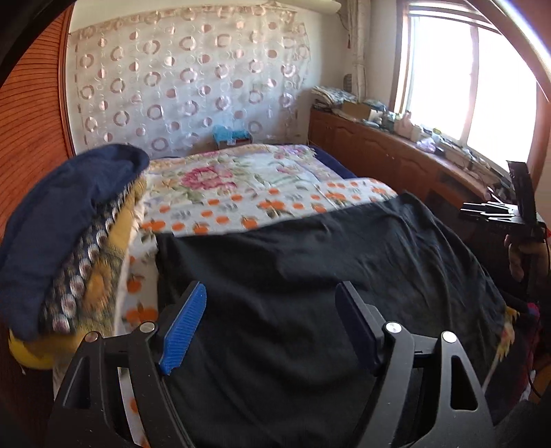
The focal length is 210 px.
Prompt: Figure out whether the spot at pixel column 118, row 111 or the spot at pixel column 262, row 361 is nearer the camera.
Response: the spot at pixel column 262, row 361

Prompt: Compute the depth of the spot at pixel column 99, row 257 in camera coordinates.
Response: 16.4 centimeters

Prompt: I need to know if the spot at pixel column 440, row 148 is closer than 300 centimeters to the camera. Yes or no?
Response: yes

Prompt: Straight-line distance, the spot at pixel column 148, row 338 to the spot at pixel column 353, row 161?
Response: 186.7 centimeters

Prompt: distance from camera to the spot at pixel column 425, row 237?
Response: 28.8 centimeters

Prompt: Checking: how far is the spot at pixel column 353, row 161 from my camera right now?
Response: 165.2 centimeters

